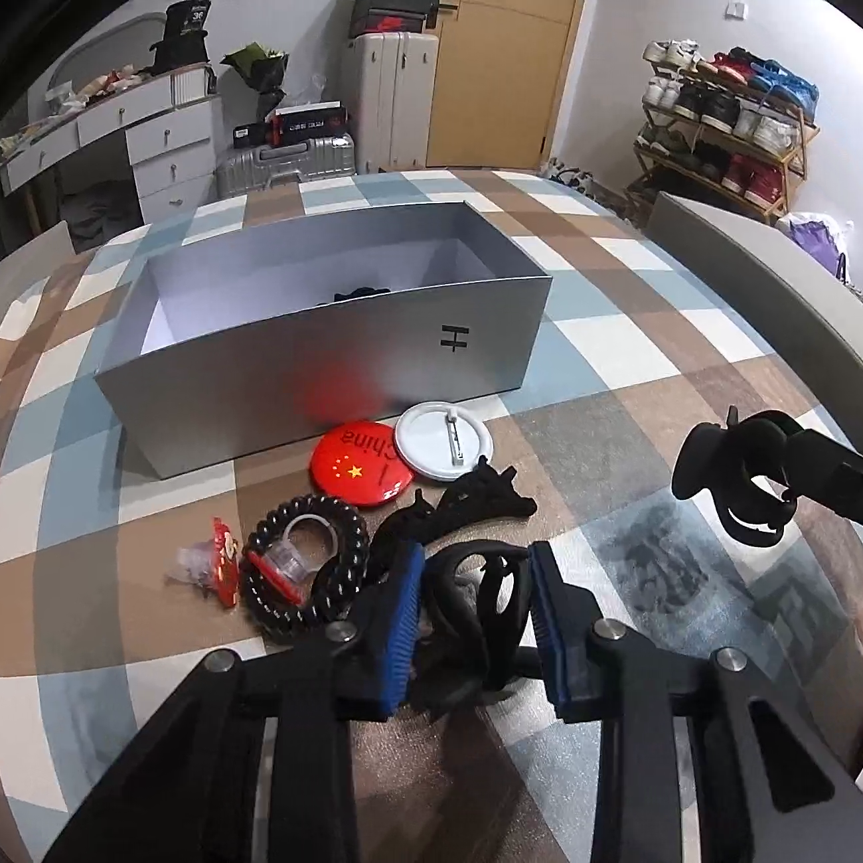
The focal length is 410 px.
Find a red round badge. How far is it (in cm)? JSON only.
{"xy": [358, 465], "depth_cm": 15.5}
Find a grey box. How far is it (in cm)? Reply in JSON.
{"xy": [228, 358], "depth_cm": 11.9}
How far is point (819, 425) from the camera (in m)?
0.234
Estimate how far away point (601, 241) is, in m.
0.348
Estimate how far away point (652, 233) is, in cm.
41.8
